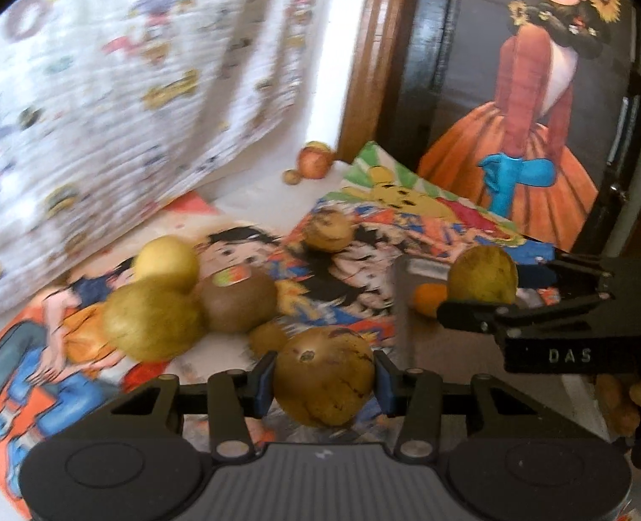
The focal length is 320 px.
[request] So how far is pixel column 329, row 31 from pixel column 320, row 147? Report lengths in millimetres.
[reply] Approximately 268 mm.
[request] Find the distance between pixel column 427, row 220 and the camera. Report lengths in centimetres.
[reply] Approximately 43.4 cm.
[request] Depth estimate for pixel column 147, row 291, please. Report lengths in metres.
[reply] Approximately 0.174 m.
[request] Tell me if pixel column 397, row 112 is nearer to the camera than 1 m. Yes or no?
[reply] Yes.
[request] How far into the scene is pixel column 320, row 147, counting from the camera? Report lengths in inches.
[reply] Approximately 23.3 in.
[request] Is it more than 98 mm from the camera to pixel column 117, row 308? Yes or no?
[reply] Yes.
